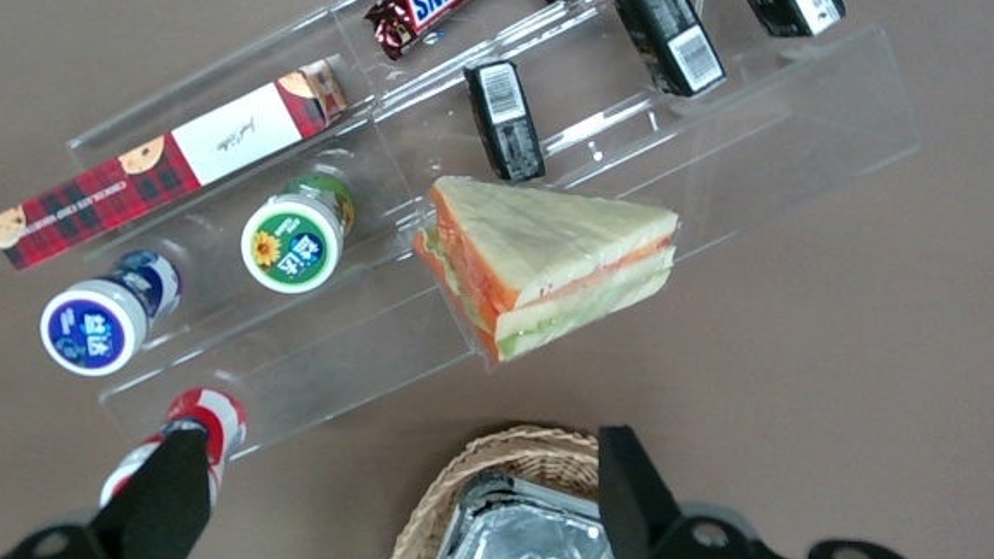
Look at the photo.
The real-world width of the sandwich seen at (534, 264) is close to 13 centimeters.
